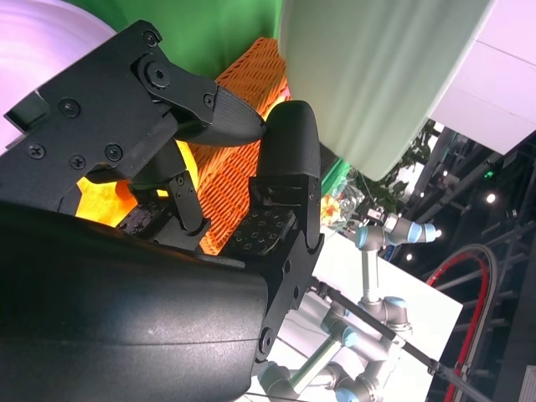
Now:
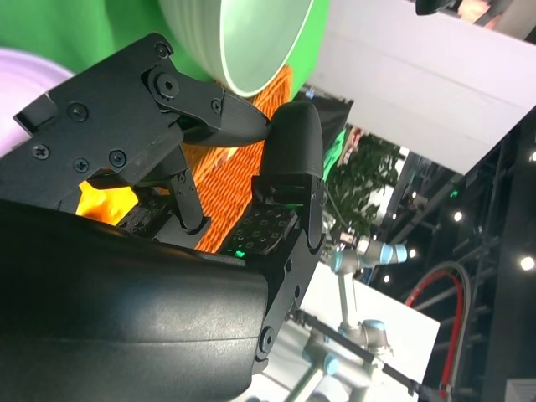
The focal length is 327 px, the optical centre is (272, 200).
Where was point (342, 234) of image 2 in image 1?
[370, 210]
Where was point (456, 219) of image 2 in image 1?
[489, 200]
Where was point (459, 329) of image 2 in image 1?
[481, 312]
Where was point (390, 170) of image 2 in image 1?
[422, 146]
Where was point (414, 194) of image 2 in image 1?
[445, 173]
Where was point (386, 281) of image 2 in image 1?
[408, 260]
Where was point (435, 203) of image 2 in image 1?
[467, 183]
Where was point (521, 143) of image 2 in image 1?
out of view
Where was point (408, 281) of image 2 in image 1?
[431, 261]
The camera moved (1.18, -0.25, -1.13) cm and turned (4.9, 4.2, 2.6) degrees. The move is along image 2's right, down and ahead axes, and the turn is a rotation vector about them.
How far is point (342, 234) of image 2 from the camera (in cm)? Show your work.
Same point in image 1: (370, 210)
Lens distortion: small
Without the rotation = (370, 210) rotated by (-4.9, -4.2, -2.6) degrees = (346, 234)
Parallax in x = 346 − 342 = 4 px, too small to triangulate
Depth ≈ 129.5 cm
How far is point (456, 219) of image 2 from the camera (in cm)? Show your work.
Same point in image 1: (489, 200)
Lens distortion: small
Without the rotation = (489, 200) rotated by (-4.9, -4.2, -2.6) degrees = (457, 218)
Parallax in x = 457 − 456 = 1 px, too small to triangulate
Depth ≈ 469.0 cm
